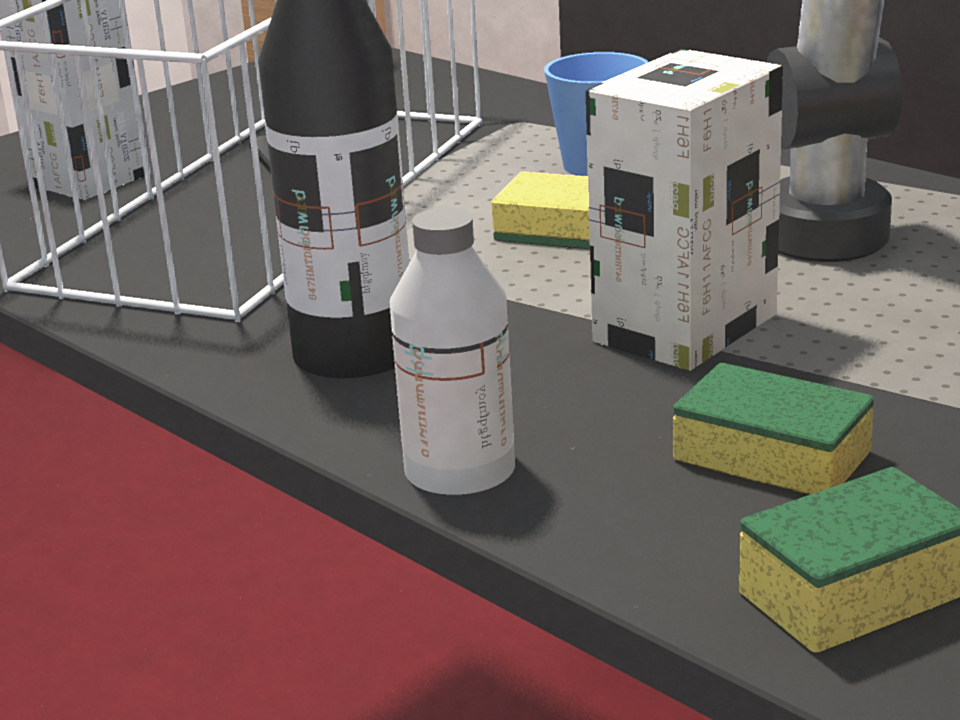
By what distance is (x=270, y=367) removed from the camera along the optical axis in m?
1.00

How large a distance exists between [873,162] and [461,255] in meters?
0.55

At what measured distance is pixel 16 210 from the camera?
1276 millimetres

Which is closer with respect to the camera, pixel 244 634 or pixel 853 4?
pixel 853 4

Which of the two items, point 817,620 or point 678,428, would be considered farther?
point 678,428

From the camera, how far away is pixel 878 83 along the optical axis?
1058 mm

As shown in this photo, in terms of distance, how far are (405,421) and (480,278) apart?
0.09m

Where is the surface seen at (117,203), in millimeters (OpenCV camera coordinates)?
(-271, -117, 1239)

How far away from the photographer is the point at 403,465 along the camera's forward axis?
0.89 meters

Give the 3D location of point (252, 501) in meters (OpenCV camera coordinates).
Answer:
(-0.370, 0.230, 2.697)

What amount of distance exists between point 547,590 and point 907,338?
33.0 centimetres

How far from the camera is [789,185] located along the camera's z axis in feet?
3.71

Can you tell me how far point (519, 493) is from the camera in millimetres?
854

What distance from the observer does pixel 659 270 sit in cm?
95.3

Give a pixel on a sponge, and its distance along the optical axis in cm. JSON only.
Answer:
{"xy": [851, 558], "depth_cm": 71.1}

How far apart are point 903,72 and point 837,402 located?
0.86 metres

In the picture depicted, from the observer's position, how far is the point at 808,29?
1.05 metres

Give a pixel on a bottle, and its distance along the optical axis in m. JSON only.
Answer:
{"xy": [452, 361], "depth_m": 0.822}

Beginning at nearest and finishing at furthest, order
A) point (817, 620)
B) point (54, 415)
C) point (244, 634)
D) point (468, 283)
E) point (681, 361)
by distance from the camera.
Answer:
point (817, 620) → point (468, 283) → point (681, 361) → point (244, 634) → point (54, 415)
